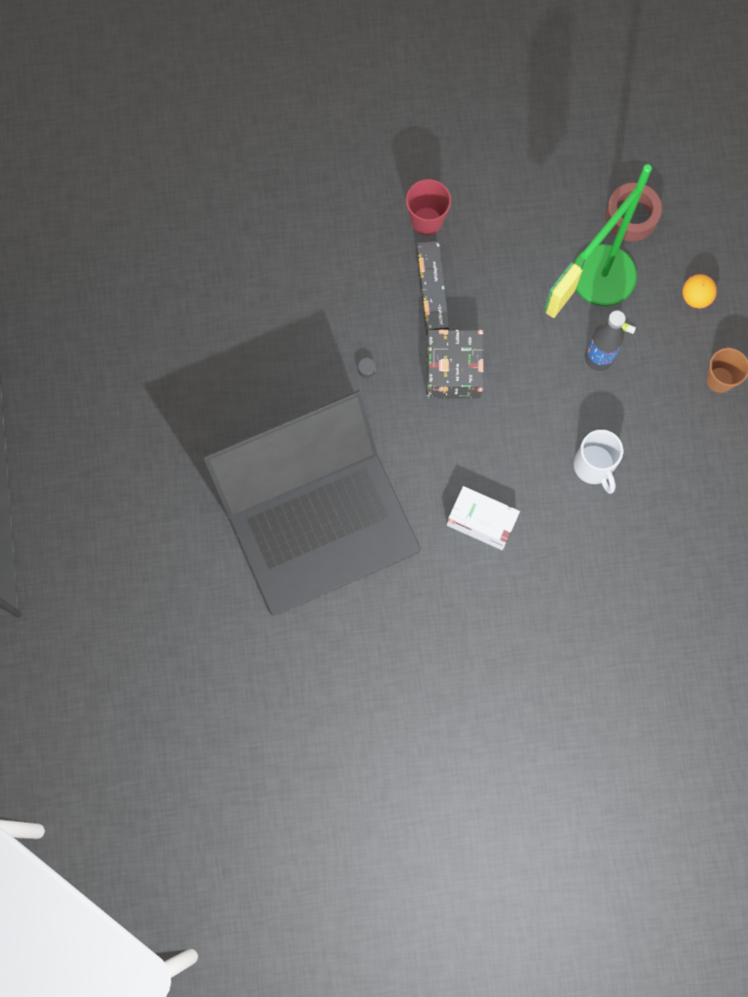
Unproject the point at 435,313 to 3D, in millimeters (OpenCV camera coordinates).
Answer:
(128, -383, 3092)

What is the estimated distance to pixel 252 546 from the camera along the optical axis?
300.2 cm

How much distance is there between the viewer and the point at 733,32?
3288 millimetres

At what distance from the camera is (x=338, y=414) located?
2.91m

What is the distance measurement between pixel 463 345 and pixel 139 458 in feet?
2.29

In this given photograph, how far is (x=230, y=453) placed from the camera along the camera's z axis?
2.87 m

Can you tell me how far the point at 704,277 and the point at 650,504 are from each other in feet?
1.60

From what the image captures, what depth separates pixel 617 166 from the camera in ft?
10.54

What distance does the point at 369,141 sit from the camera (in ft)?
10.57

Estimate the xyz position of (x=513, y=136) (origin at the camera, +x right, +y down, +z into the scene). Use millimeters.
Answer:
(301, -779, 3227)

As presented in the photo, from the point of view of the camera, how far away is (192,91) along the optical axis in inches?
127.90

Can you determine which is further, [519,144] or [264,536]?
[519,144]

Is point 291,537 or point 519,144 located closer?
point 291,537

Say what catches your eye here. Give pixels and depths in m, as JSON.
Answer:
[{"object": "box", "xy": [482, 518], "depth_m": 2.955}, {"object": "laptop", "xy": [312, 503], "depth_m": 3.023}]

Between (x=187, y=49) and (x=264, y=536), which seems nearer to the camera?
(x=264, y=536)

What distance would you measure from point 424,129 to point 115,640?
4.163 ft

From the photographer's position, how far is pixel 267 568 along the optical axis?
299.2 centimetres

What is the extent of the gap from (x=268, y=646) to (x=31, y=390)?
0.72m
